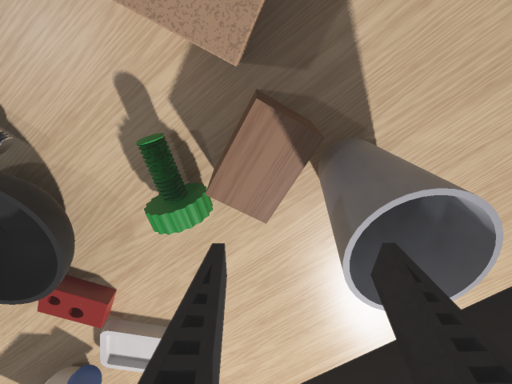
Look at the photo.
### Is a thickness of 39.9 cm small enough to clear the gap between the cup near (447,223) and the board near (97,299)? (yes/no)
no

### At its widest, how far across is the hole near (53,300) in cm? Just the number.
1.2

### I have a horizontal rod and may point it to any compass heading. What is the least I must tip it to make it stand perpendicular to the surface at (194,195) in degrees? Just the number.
0

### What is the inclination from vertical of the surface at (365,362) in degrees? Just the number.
0

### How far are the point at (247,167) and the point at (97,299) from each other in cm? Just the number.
20.5

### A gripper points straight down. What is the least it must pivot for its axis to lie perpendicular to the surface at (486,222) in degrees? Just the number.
85

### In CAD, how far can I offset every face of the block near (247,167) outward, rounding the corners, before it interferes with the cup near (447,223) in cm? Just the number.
1.8

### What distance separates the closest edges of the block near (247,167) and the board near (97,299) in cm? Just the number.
16.7

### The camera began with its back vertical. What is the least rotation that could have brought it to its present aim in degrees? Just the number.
64

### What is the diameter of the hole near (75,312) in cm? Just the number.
1.4

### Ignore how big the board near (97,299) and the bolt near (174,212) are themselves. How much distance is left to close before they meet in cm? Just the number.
11.2

